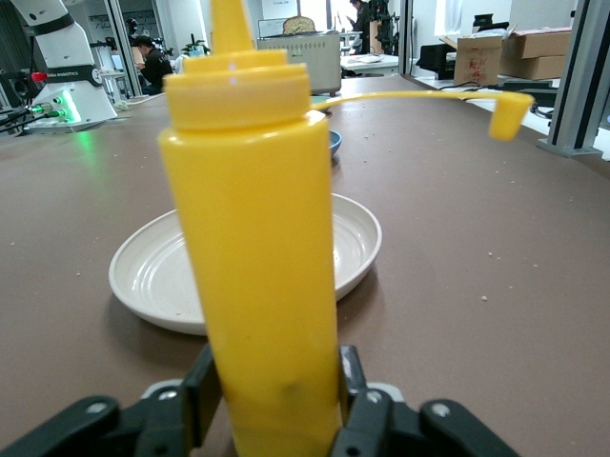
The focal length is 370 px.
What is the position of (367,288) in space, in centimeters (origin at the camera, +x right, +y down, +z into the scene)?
(4.1, 4.0, 25.4)

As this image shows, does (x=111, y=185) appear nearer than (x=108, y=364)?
No

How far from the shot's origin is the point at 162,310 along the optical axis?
0.23m

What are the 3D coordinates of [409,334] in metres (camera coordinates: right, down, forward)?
(0.059, 0.060, 0.212)

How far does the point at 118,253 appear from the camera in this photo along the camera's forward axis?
0.27 meters

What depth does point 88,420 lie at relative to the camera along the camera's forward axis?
102 mm

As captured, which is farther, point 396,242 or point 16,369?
point 396,242

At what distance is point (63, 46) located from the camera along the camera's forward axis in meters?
0.90

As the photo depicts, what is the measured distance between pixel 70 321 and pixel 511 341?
27.5 cm

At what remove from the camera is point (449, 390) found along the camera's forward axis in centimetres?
17.6

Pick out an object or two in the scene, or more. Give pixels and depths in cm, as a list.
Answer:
- yellow bottle (254, 248): 9.2 cm

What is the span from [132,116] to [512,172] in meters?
1.03

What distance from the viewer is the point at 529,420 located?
0.16 meters

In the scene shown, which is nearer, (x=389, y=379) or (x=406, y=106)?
(x=389, y=379)

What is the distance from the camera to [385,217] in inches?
13.89

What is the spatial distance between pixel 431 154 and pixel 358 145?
122mm

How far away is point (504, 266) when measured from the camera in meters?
0.27

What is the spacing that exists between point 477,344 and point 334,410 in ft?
0.34
